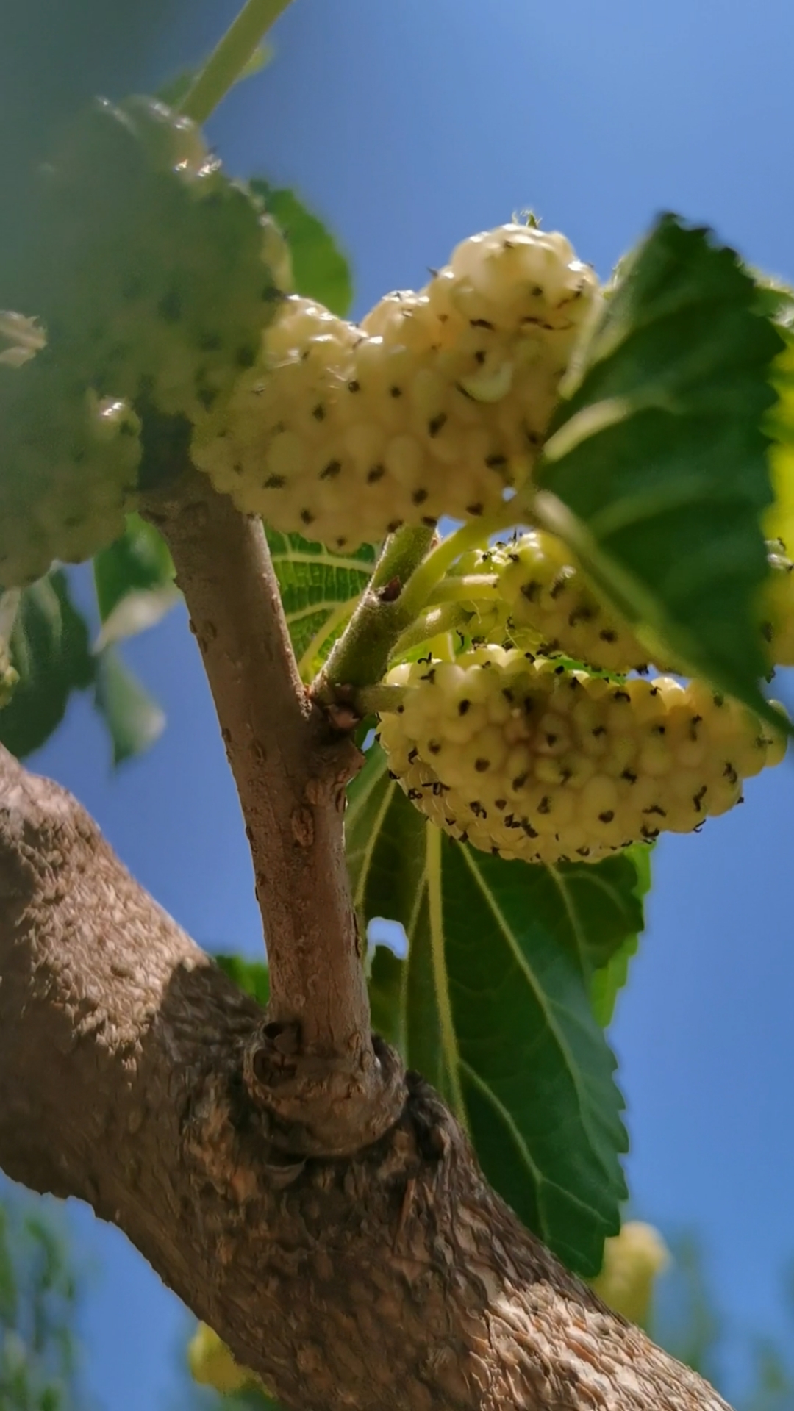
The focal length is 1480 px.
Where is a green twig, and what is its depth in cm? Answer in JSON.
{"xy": [375, 618], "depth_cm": 9.5}
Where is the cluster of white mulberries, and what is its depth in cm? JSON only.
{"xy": [564, 754], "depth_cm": 9.1}
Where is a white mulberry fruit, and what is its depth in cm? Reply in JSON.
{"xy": [406, 395], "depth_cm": 7.4}
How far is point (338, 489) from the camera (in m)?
0.075
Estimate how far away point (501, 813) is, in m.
0.094
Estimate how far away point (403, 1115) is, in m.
0.114
